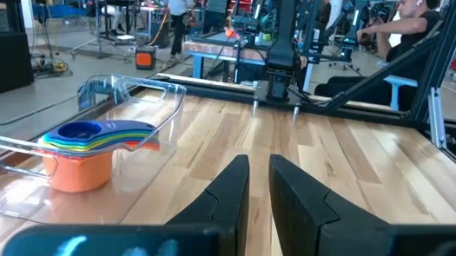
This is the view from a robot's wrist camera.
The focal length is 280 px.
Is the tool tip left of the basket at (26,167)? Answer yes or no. No
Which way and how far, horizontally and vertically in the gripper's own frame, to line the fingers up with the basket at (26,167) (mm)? 307 mm left, then 143 mm down
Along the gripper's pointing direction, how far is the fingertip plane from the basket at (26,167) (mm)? 249 mm
